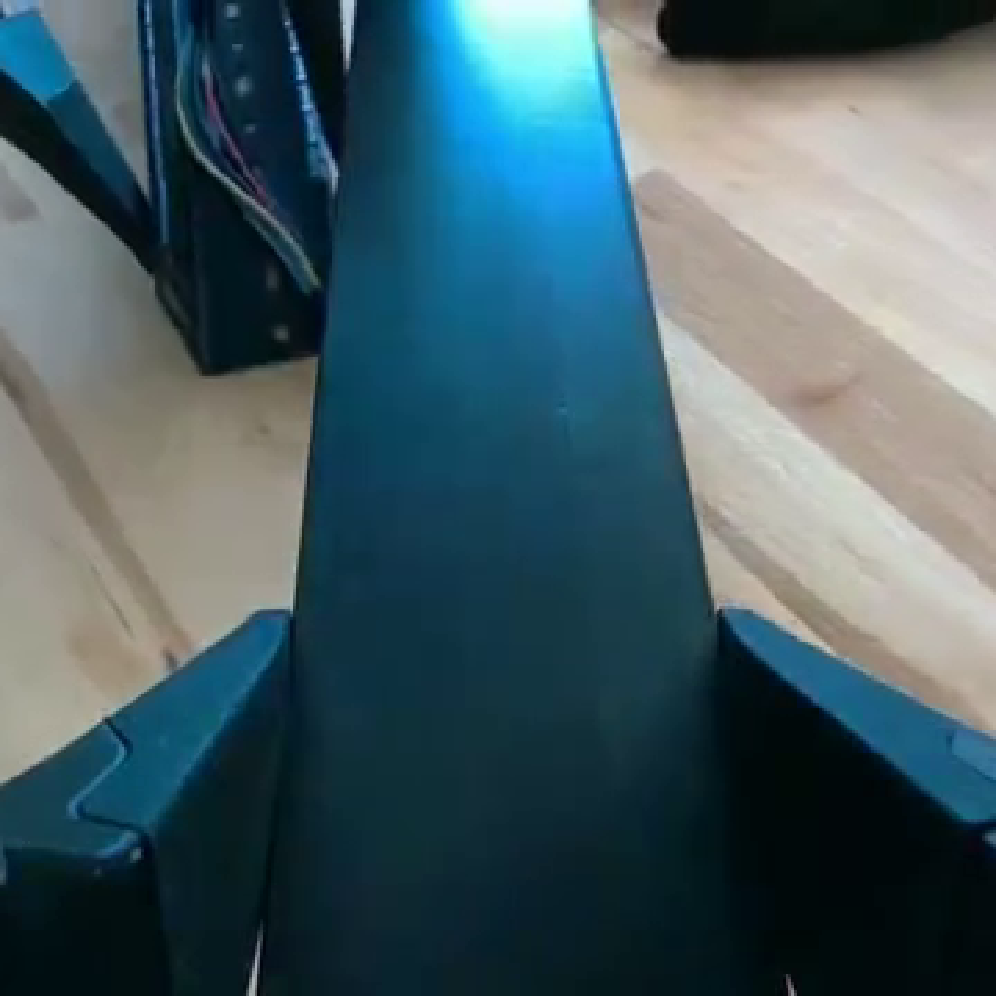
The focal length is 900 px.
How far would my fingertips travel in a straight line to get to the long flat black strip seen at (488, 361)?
Around 1.5in.
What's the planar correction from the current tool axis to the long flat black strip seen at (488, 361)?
0.1in left, 1.2in up.
